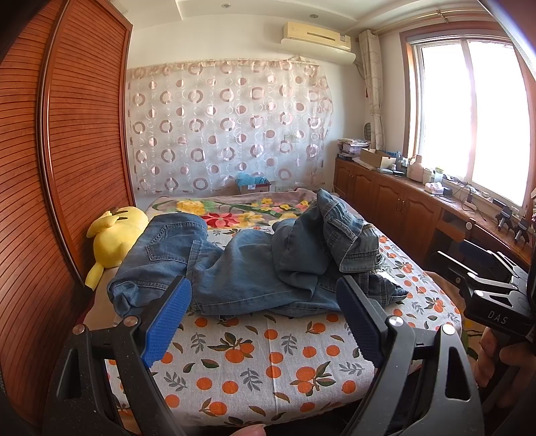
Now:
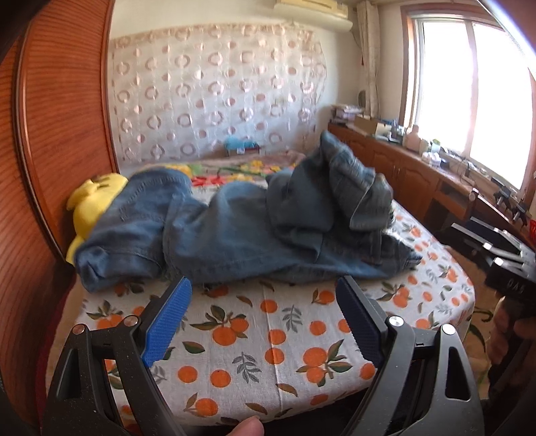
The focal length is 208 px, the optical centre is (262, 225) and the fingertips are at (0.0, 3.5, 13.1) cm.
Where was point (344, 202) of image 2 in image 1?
[335, 251]
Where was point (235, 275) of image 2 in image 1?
[245, 310]
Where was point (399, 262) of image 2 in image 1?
[385, 298]
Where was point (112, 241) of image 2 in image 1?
[142, 278]
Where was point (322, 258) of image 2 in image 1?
[316, 296]
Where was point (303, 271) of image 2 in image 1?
[300, 307]
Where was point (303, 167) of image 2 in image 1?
[301, 221]
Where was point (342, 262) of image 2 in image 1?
[333, 300]
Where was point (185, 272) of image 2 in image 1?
[205, 306]
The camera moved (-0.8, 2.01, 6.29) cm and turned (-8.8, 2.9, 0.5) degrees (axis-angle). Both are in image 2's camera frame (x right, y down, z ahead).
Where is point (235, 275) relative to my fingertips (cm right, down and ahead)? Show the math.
In image 1: (245, 310)
Lens distortion: small
Corrected for the turn = (245, 310) rotated by (8.8, -2.9, -0.5) degrees = (236, 275)
Disparity in x = 236 - 235 = 1 px, too small to triangulate
Depth ≈ 22.5 cm
Right of the camera ≈ -3.0 cm
Down from the camera ≈ 5.6 cm
From the fingertips = (right, down, depth) - fingertips = (-3.0, 5.6, 22.5) - (0.0, 3.5, 13.1) = (-3.0, 2.1, 9.4) cm
Between the fingers? no
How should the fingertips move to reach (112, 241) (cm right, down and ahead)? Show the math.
In image 1: (142, 278)
Lens distortion: too large to triangulate
Depth ≈ 21.2 cm
Right of the camera ≈ -19.1 cm
Down from the camera ≈ 2.1 cm
From the fingertips = (right, down, depth) - fingertips = (-19.1, 2.1, 21.2) - (0.0, 3.5, 13.1) = (-19.1, -1.4, 8.1) cm
Between the fingers? no
